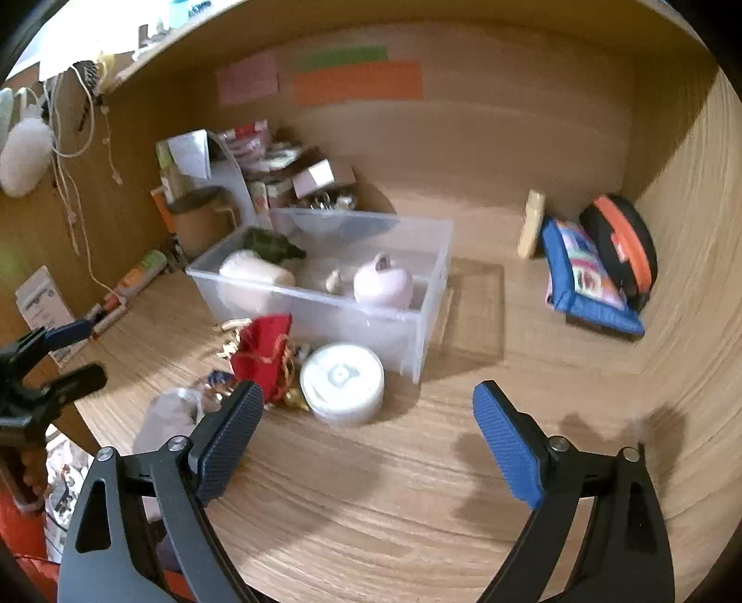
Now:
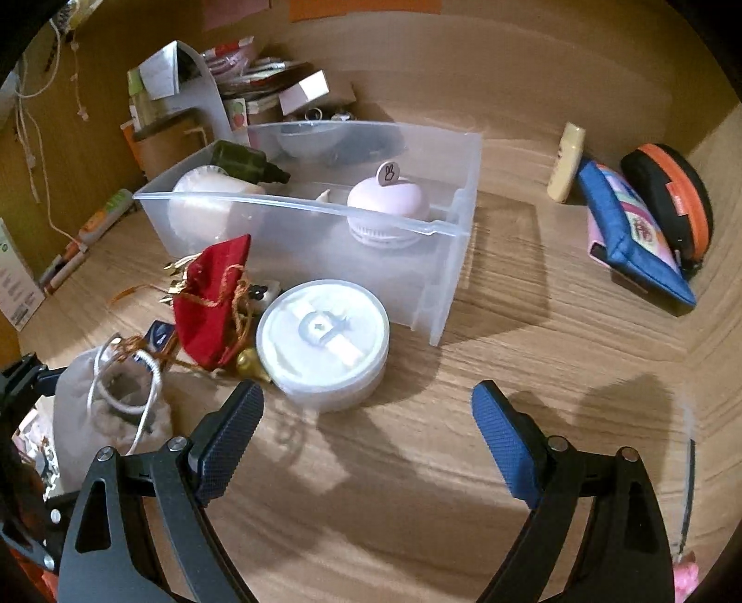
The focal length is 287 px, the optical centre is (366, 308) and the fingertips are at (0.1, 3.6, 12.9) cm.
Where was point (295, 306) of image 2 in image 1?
[323, 361]
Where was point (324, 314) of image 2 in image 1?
[343, 366]
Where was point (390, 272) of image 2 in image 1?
[385, 335]
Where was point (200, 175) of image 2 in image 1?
[240, 260]
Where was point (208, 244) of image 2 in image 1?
[253, 315]
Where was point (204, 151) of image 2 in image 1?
[237, 234]
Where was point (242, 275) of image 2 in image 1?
[287, 341]
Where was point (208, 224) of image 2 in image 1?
[249, 299]
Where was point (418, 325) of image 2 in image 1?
[404, 371]
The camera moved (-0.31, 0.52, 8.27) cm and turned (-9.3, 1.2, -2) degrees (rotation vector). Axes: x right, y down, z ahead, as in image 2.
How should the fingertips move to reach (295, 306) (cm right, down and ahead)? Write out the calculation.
Match in image 1: (323, 361)
Lens distortion: small
With the camera's turn undone = (323, 361) rotated by (9.3, -1.2, 2) degrees = (317, 312)
Disparity in x = 317 - 295 = 22 px
Pixels from centre = 317 - 366 = -49 px
Depth = (focal length · move right - pixels from centre · move ahead) / disparity = (287 · (-0.31) - (-49) · 8.27) / 22 = (-88.97 - (-405.23)) / 22 = 316.26 / 22 = 14.4 cm
Right of the camera = (x - centre x) · depth / focal length = (295 - 366) · 14.4 / 287 = -3.6 cm
Down from the camera = (y - centre y) · depth / focal length = (306 - 308) · 14.4 / 287 = -0.1 cm
From the fingertips = (right, down, depth) - fingertips = (-3.6, -0.1, 14.4) - (0.1, 3.6, 12.9) = (-3.7, -3.7, 1.5) cm
Between the fingers? no
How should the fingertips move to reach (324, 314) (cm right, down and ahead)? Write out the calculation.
Match in image 1: (343, 366)
Lens distortion: too large to triangulate
Depth by eye ≈ 13.9 cm
Right of the camera = (x - centre x) · depth / focal length = (324 - 366) · 13.9 / 287 = -2.0 cm
Down from the camera = (y - centre y) · depth / focal length = (314 - 308) · 13.9 / 287 = 0.3 cm
From the fingertips = (right, down, depth) - fingertips = (-2.0, 0.3, 13.9) - (0.1, 3.6, 12.9) = (-2.1, -3.3, 1.0) cm
Between the fingers? no
